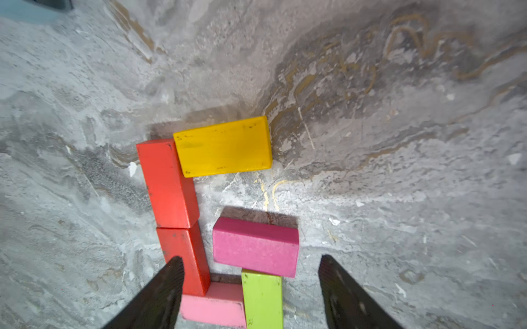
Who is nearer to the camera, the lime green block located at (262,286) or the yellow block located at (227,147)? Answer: the yellow block
